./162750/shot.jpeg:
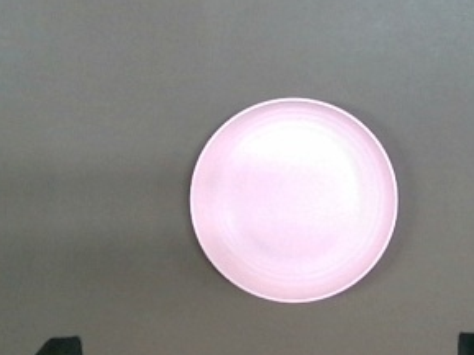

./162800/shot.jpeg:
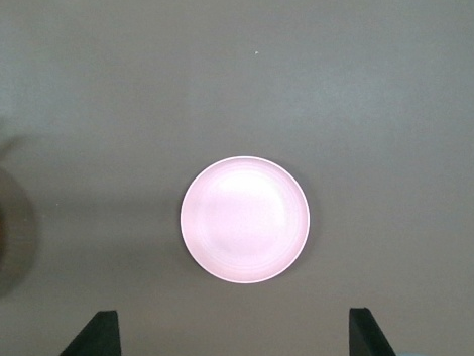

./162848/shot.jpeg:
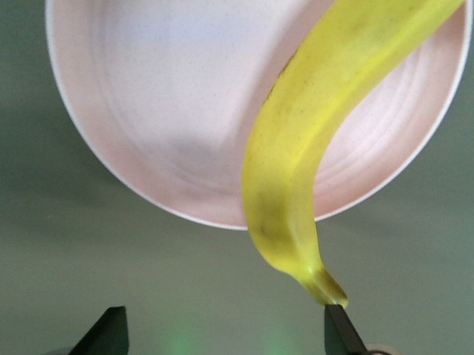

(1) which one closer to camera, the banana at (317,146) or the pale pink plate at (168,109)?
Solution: the banana
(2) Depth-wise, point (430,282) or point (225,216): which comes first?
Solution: point (225,216)
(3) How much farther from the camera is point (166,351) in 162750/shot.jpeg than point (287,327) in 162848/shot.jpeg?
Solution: 32.2 cm
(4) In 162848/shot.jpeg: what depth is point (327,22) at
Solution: 13.8 cm
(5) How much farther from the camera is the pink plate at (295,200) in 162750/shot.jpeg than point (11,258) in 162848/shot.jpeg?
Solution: 32.3 cm
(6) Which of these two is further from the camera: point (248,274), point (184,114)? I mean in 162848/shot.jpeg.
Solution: point (248,274)
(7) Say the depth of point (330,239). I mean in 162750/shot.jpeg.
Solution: 61.9 cm
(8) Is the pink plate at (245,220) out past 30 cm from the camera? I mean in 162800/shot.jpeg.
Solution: yes
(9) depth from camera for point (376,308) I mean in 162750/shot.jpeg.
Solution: 63.4 cm
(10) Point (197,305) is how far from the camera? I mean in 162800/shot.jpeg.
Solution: 64.0 cm
